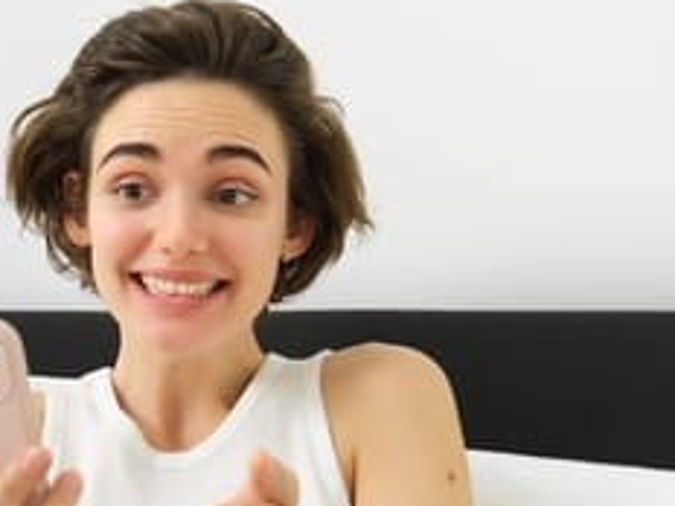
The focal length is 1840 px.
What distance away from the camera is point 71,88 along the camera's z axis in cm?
140

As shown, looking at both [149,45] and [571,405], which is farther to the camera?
[571,405]

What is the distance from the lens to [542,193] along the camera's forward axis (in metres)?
1.81

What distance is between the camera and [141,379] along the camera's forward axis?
1.42m

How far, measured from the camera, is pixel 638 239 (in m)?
1.81

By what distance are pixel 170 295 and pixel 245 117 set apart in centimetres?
15

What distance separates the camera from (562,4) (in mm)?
1808

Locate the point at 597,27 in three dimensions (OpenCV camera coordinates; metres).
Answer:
(0.24, -0.22, 1.81)

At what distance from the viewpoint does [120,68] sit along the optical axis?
136cm

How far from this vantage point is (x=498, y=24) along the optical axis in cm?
180

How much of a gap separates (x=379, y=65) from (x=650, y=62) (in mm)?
255

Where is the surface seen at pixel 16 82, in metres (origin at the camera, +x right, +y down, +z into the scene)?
(-0.31, -0.17, 1.77)

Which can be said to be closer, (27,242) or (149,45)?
(149,45)

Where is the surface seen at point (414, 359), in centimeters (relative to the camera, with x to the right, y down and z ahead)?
(6, 8, 142)

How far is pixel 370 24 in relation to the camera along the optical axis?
1.80 meters

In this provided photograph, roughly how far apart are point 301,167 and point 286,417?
0.63 feet

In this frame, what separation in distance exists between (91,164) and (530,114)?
566 millimetres

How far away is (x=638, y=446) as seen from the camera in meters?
1.66

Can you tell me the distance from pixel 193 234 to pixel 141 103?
0.12 m

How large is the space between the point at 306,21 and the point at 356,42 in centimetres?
5
